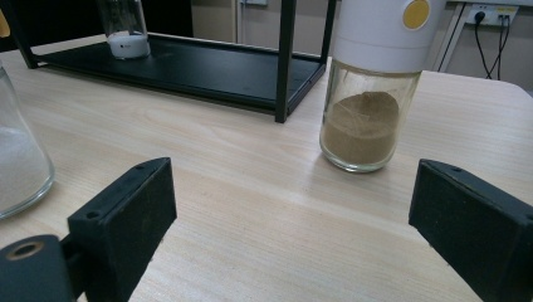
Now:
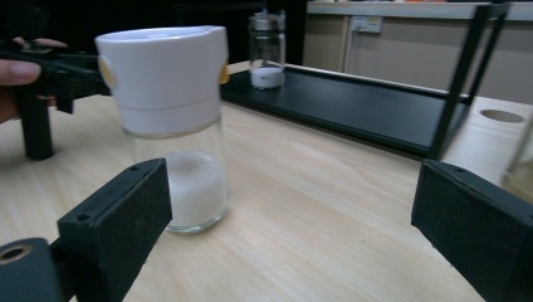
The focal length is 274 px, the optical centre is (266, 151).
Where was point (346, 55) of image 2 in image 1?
[238, 28]
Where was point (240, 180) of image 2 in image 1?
[80, 156]
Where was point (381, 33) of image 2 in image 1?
[268, 5]
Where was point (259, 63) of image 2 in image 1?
[114, 29]
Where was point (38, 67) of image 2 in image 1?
out of view
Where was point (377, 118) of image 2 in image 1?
[240, 80]
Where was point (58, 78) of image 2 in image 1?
out of view
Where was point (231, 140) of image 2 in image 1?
[78, 115]
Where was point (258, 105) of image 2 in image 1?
[115, 75]
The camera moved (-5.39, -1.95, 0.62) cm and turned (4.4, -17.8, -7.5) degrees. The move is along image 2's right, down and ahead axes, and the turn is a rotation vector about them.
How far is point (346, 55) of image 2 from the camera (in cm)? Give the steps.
In image 1: (238, 28)
Lens distortion: small
Corrected for the turn = (238, 28) rotated by (-4.4, 17.8, 7.5) degrees = (338, 53)
Shift in x = 338 - 346 = -8 px, too small to triangulate
Depth ≈ 173.2 cm
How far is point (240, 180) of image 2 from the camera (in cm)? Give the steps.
In image 1: (80, 156)
Lens distortion: small
Corrected for the turn = (80, 156) rotated by (-4.4, 17.8, 7.5) degrees = (185, 159)
Shift in x = 185 - 240 = -55 px
Pixels from centre = 185 - 266 = -81 px
Depth = (focal length × move right - pixels from centre × move ahead) / shift = (274 × (-5.39) - (-81) × 0.62) / (-55) = (-1476.86 - (-50.22)) / (-55) = -1426.64 / (-55) = 25.9 cm
